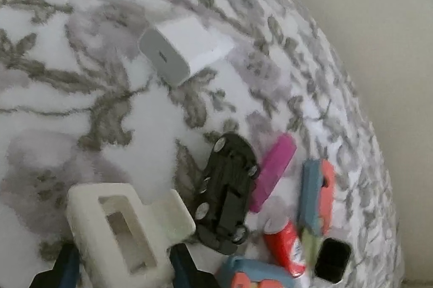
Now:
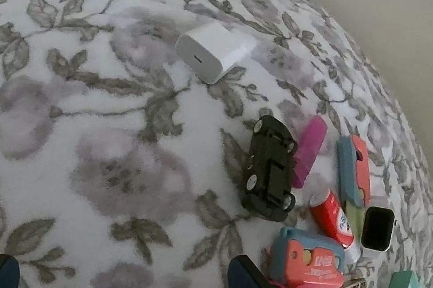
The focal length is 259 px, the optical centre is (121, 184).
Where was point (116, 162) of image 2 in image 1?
[50, 173]
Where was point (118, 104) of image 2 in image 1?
[61, 102]
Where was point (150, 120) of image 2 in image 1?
[95, 125]
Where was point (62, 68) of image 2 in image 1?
[5, 54]
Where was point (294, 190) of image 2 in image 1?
[249, 216]
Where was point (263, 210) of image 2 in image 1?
[210, 243]
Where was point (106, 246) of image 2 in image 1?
[34, 265]
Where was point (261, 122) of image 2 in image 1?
[224, 141]
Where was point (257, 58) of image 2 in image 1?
[232, 61]
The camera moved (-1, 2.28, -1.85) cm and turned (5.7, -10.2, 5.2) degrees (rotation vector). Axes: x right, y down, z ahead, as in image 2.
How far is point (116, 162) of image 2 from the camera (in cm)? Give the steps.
Same point in image 1: (50, 173)
Lens distortion: small
Corrected for the turn = (50, 173) rotated by (-5.7, 10.2, -5.2) degrees = (98, 203)
Parallax in y = 203 - 162 = 41 px
Pixels from centre = 203 - 184 = 19 px
Depth = (focal length · move down - pixels from centre · move ahead) / parallax = (259 · 2.28 - 19 · (-1.85)) / 41 = (590.52 - (-35.15)) / 41 = 625.67 / 41 = 15.3 cm
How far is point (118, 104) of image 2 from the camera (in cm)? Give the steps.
Same point in image 1: (61, 102)
Lens distortion: too large to triangulate
Depth ≈ 16.5 cm
